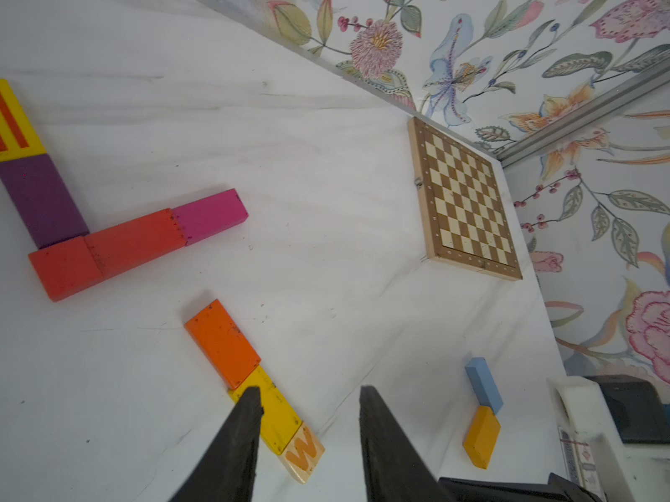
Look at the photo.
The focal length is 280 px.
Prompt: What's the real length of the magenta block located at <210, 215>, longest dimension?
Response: approx. 2.3 in

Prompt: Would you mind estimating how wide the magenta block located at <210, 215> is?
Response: approx. 1.2 in

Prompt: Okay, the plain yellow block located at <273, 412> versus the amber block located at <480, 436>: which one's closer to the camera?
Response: the plain yellow block

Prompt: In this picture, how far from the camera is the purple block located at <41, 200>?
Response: approx. 7.3 in

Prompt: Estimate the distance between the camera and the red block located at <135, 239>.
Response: approx. 8.2 in

